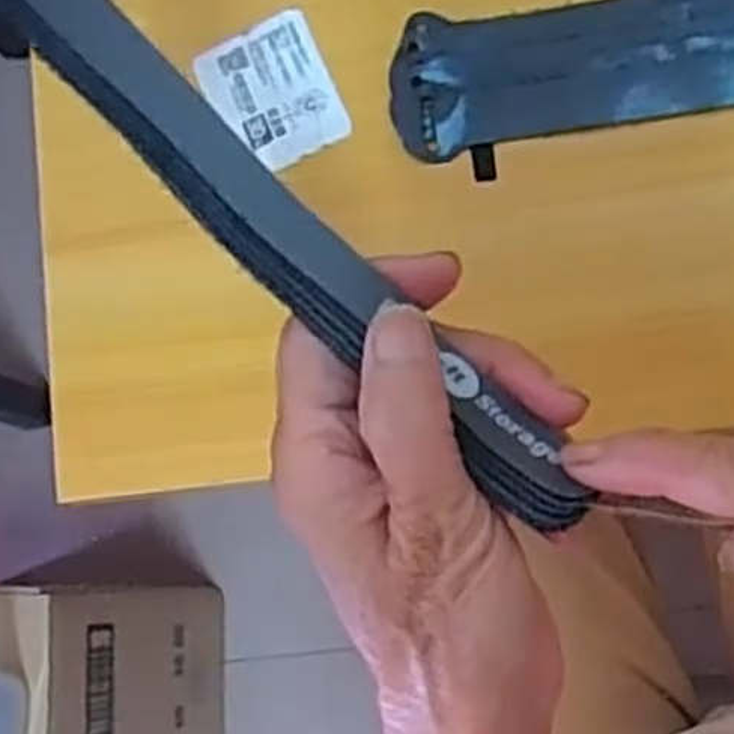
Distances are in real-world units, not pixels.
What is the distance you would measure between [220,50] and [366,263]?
24.1 cm

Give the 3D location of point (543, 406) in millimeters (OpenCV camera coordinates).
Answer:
(42, 10, 259)

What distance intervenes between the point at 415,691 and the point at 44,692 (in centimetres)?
49.0

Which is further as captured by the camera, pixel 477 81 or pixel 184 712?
pixel 184 712

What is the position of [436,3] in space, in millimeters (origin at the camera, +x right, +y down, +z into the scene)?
(29, -140, 449)

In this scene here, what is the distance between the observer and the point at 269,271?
0.261 metres

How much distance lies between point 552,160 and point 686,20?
71mm

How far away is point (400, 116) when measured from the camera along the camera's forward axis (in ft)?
1.456

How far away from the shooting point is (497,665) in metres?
0.242

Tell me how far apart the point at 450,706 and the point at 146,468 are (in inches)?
10.07

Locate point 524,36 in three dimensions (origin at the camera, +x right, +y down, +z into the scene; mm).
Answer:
(62, -126, 439)

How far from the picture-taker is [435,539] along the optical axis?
9.57 inches

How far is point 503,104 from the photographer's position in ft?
1.431

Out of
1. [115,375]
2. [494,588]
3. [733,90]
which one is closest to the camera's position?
[494,588]

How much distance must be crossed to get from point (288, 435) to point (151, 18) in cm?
28.4

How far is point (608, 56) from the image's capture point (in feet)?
1.412

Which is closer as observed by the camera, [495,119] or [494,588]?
[494,588]

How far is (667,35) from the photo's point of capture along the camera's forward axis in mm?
426

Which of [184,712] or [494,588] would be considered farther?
[184,712]

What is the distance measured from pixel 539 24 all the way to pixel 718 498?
0.265 meters

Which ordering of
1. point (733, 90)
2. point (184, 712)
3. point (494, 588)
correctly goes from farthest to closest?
1. point (184, 712)
2. point (733, 90)
3. point (494, 588)

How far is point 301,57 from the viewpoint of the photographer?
0.464m

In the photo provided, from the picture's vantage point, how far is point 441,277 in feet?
0.877
